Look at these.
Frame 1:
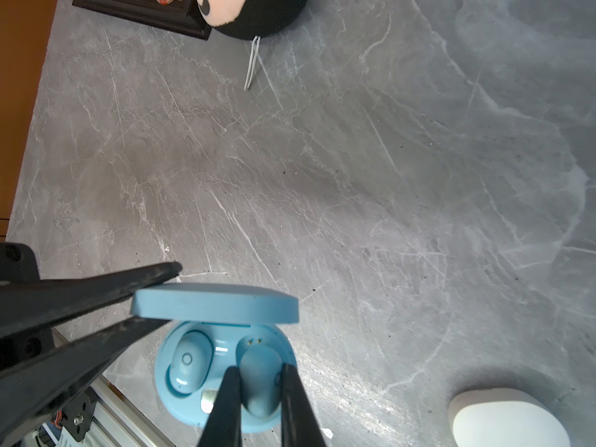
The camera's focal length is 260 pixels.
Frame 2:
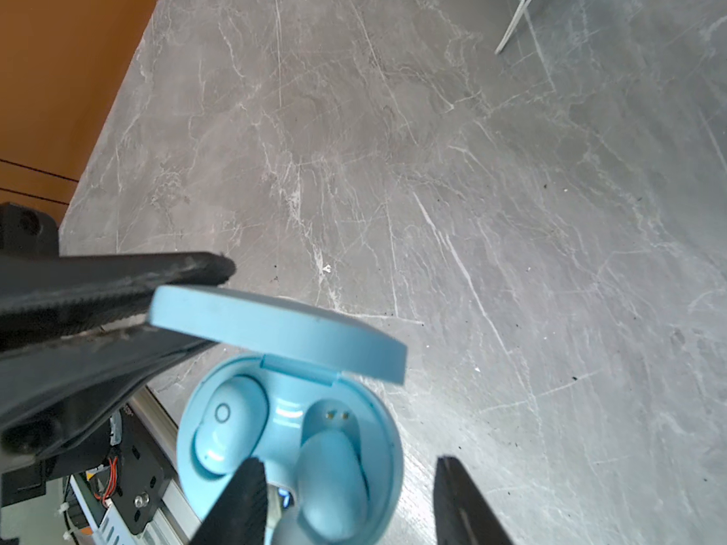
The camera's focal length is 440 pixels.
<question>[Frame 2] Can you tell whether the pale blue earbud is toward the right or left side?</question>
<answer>left</answer>
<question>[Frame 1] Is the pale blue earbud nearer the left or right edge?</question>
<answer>left</answer>
